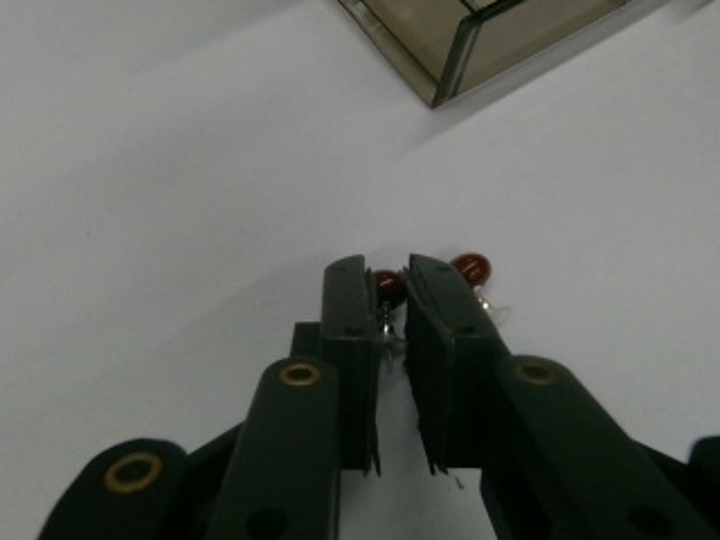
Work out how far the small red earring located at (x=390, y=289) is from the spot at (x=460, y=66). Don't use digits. Sixty-six millimetres
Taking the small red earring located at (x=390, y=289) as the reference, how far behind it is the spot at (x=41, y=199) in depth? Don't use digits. Twenty-two millimetres
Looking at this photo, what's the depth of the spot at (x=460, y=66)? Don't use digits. One hundred twenty-eight millimetres
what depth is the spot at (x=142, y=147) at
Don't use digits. One hundred thirty millimetres
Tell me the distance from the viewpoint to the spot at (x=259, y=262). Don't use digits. One hundred twenty millimetres
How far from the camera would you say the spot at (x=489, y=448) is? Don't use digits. Seventy-four millimetres
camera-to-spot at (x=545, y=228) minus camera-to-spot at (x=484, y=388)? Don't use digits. Fifty-six millimetres
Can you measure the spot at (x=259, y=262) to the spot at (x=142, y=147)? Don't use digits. Forty-eight millimetres
